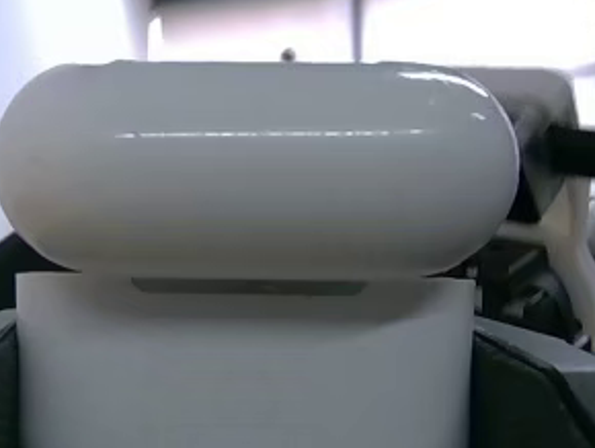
<question>What's the length of the vector from the point at (275, 194) to the point at (179, 253), in cm? Roughly is fine. Digits only.</question>
<answer>1</answer>
<question>Find the distance between the point at (325, 177) and the camera. Answer in cm. Roughly is fine. Digits only.</question>
<answer>8</answer>
<question>the camera and the point at (175, 381) more than 10cm apart? Answer yes or no.</question>
<answer>No</answer>
<question>The point at (179, 253) — depth, in cm? Roughly is fine. Digits only.</question>
<answer>8</answer>
<question>How far from the camera would you say the point at (76, 118) is, in cm? Roughly is fine. Digits only.</question>
<answer>8</answer>
<question>Checking: how far is the point at (275, 194) from my camera right now, in cm? Roughly is fine. Digits only.</question>
<answer>8</answer>
<question>For this image, determine the depth of the point at (300, 161). Answer in cm. Roughly is fine. Digits only.</question>
<answer>8</answer>
<question>What's the depth to the point at (138, 268), in cm? Roughly is fine. Digits only.</question>
<answer>8</answer>
